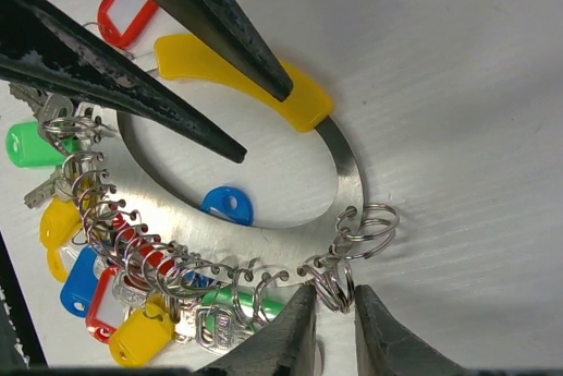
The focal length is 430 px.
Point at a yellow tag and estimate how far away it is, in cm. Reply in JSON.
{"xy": [141, 338], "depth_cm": 20.3}
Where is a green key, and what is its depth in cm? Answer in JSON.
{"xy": [27, 149], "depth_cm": 21.1}
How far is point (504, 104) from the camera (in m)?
0.13
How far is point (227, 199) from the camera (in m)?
0.18
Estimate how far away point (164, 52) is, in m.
0.17
